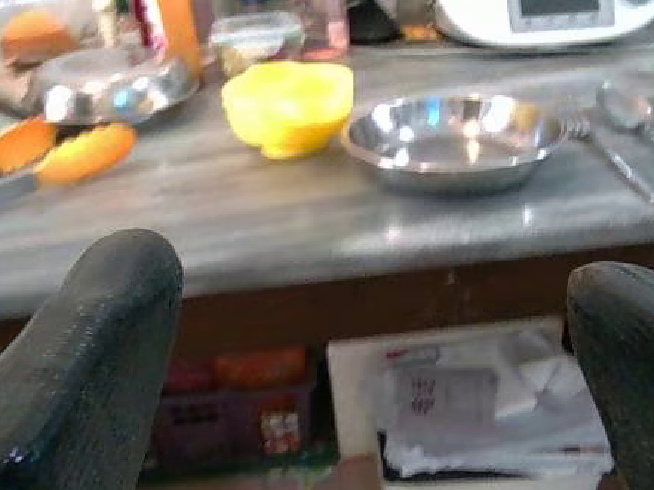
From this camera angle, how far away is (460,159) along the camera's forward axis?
0.45 m

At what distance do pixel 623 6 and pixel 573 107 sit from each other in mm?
248

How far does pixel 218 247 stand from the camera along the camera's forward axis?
14.89 inches

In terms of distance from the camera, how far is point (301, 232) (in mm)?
386

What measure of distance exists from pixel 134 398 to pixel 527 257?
0.33 metres

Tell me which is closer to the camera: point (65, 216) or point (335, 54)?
point (65, 216)

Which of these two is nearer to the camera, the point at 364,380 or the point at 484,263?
the point at 484,263

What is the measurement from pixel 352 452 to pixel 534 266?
798 millimetres

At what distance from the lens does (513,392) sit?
856 millimetres

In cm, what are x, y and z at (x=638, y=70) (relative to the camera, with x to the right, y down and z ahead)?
(32.8, -18.4, 62.5)

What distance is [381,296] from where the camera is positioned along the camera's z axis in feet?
1.26

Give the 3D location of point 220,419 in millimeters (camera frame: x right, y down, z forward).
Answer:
(-189, 308, 1074)

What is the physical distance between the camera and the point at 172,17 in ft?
2.21

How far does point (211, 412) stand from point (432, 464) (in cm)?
43.6

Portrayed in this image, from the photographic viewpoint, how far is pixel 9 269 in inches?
14.94

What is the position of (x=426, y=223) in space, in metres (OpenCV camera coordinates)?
(0.063, -0.014, 0.381)

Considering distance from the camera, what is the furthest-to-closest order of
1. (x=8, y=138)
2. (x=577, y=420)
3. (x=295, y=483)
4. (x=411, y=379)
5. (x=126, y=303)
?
1. (x=295, y=483)
2. (x=411, y=379)
3. (x=577, y=420)
4. (x=8, y=138)
5. (x=126, y=303)

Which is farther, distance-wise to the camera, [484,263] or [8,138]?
[8,138]

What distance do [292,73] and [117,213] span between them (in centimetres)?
19.6

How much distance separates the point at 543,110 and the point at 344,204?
0.565 ft

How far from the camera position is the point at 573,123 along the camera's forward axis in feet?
1.62

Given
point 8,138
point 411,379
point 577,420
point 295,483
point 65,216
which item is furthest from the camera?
point 295,483

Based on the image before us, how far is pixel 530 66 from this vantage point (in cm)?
68.3
